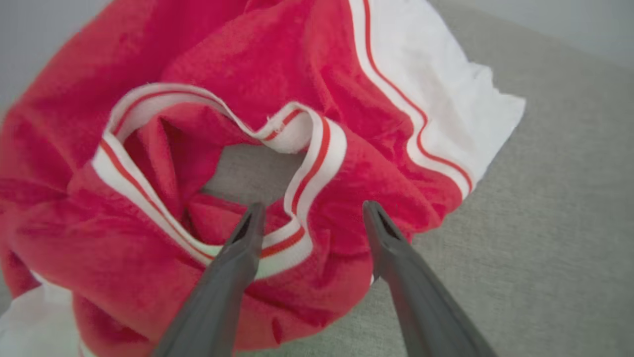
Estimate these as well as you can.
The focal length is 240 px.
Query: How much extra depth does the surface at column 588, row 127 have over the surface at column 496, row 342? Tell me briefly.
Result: Around 7.7 cm deeper.
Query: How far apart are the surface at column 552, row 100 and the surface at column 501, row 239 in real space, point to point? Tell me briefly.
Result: Just about 16.8 cm.
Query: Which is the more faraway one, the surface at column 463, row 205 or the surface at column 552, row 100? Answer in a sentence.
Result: That would be the surface at column 552, row 100.
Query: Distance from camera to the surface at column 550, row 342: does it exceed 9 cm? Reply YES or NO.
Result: YES.
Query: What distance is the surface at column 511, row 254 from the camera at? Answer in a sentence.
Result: The depth is 16.4 cm.
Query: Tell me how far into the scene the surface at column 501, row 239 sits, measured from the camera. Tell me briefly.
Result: Roughly 16.8 cm.
